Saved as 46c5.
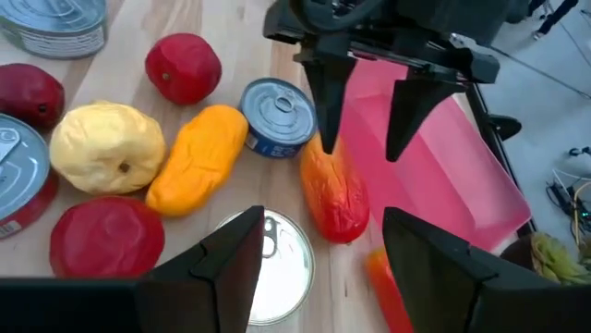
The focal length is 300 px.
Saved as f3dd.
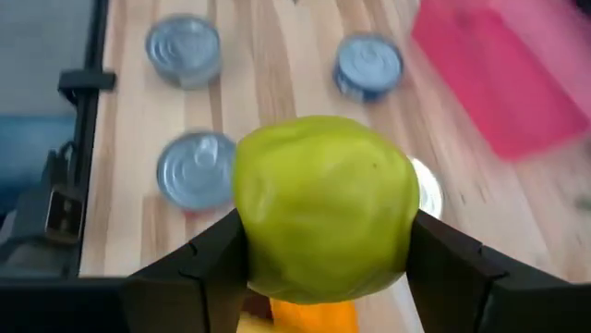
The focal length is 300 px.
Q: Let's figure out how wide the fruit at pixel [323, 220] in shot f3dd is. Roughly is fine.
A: Approx. 2 inches
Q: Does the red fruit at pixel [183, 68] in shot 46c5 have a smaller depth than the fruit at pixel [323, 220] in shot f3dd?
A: No
